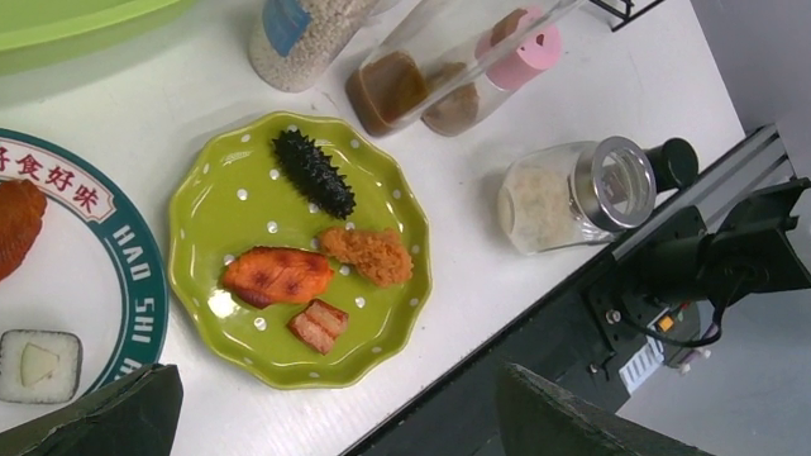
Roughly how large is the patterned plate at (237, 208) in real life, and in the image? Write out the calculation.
Actual size ≈ 19.0 cm
Edge pixels: (300, 115), (300, 386)
Apparent size = 386 - 115 = 271 px
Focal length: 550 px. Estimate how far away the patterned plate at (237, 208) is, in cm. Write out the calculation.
Depth = focal length · actual size / apparent size = 550 · 19.0 / 271 = 38.6 cm
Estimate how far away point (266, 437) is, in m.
0.384
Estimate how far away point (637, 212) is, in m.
0.403
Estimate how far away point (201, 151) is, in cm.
35.9
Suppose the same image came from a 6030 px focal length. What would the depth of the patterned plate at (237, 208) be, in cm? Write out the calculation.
Depth = focal length · actual size / apparent size = 6030 · 19.0 / 271 = 422.8 cm
